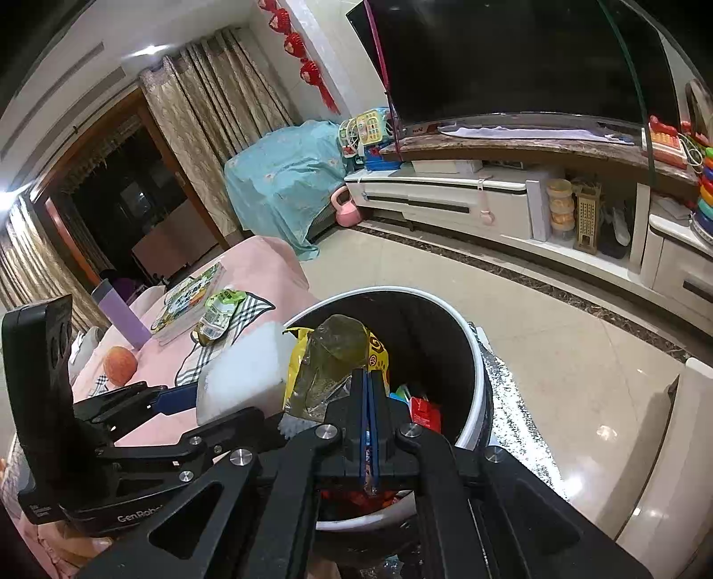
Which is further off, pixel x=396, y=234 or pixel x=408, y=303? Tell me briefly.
Pixel x=396, y=234 lies farther out.
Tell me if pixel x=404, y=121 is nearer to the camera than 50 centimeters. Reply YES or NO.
NO.
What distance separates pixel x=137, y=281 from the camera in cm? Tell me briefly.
Approximately 281.9 centimeters.
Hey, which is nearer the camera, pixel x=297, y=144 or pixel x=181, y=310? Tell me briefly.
Pixel x=181, y=310 sits closer.
